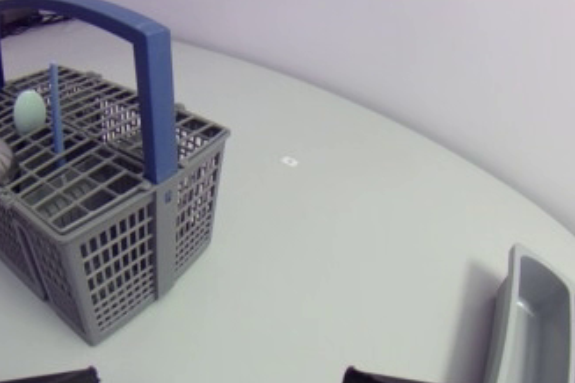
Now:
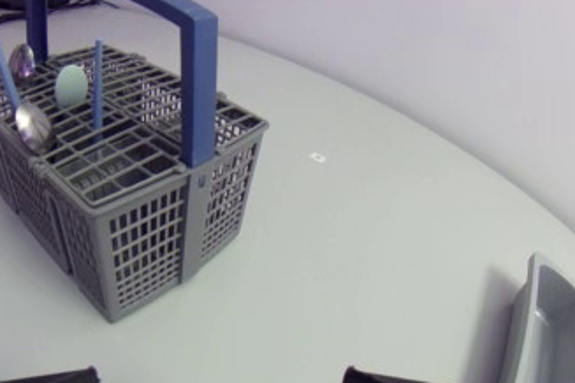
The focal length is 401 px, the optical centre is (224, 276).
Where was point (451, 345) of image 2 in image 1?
[434, 341]
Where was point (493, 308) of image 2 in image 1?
[475, 302]
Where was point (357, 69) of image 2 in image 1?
[326, 69]
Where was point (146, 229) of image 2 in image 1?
[117, 249]
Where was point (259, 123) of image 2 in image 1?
[220, 132]
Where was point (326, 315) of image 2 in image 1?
[304, 321]
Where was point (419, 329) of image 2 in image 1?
[400, 328]
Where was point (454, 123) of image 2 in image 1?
[427, 117]
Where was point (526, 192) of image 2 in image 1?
[504, 181]
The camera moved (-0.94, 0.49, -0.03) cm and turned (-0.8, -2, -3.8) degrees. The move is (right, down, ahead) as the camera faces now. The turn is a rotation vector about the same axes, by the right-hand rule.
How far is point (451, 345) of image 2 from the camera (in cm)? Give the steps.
Match in image 1: (434, 341)
Lens distortion: too large to triangulate
Depth by eye ≈ 31.5 cm
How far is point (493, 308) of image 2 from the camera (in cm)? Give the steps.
Match in image 1: (475, 302)
Lens distortion: too large to triangulate
Depth by eye ≈ 34.9 cm
